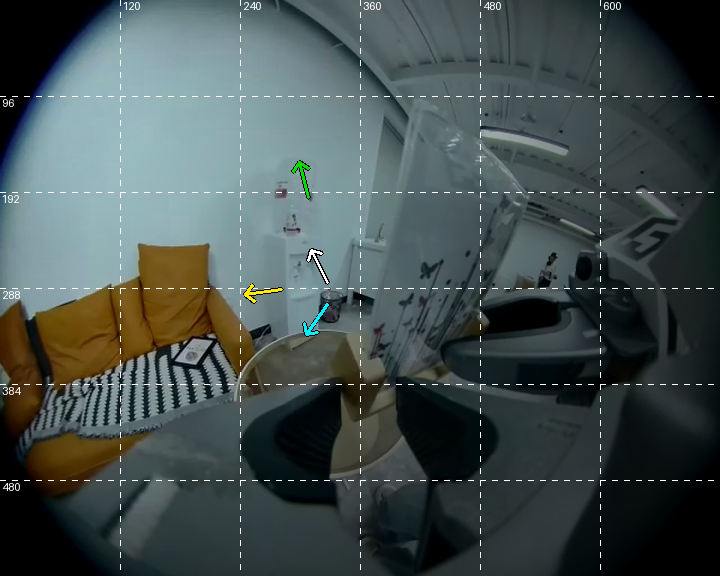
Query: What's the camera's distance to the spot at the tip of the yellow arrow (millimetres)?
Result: Roughly 1046 mm
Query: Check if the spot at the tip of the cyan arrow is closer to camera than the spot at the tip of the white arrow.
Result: Yes
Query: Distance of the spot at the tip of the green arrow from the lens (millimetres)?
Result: Roughly 832 mm
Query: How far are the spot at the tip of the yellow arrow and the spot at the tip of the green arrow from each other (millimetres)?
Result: Roughly 938 mm
